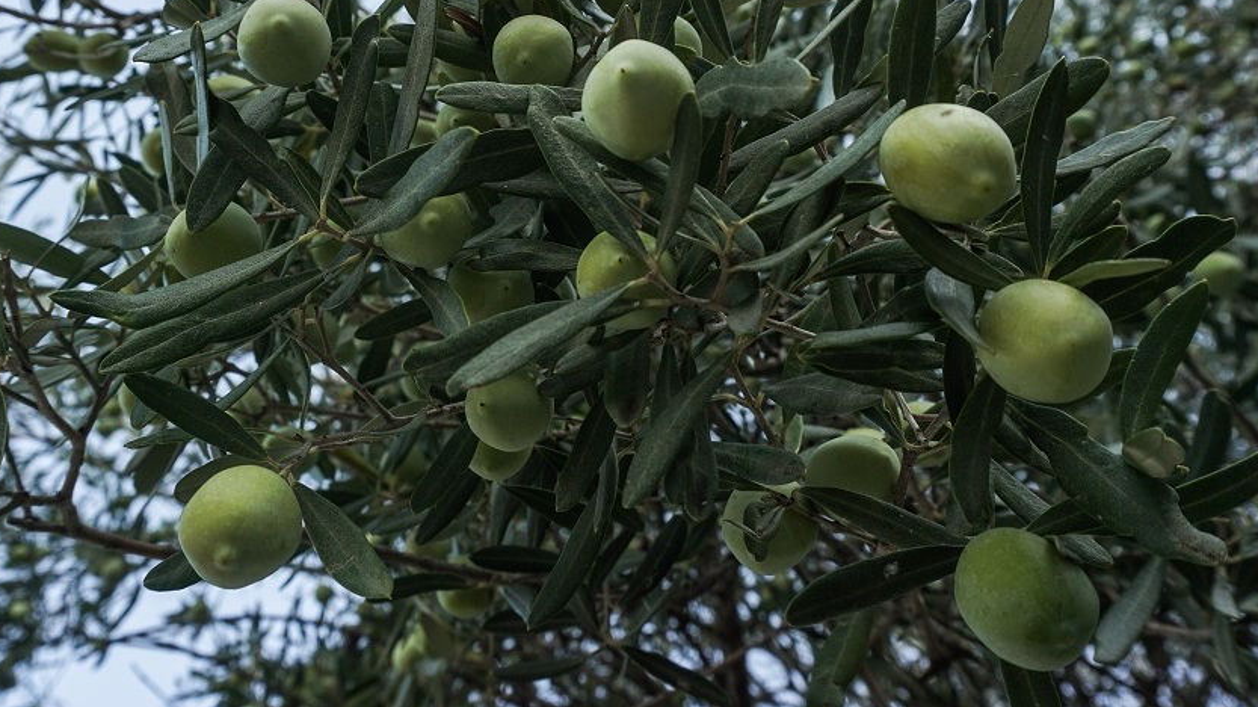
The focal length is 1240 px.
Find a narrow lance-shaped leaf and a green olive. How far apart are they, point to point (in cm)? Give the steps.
Narrow lance-shaped leaf: at (1118, 488), depth ≈ 17.9 cm
Green olive: at (1026, 600), depth ≈ 18.7 cm
Offset across the image ≈ 2.1 cm
Depth offset = 18.7 − 17.9 = 0.8 cm
Distance = √(offset across the image² + depth offset²) = √(2.1² + 0.8²) = 2.2 cm
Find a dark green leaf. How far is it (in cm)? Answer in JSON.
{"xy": [1044, 160], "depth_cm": 18.2}
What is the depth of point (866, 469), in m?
0.23
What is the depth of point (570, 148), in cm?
18.5
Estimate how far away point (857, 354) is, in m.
0.19
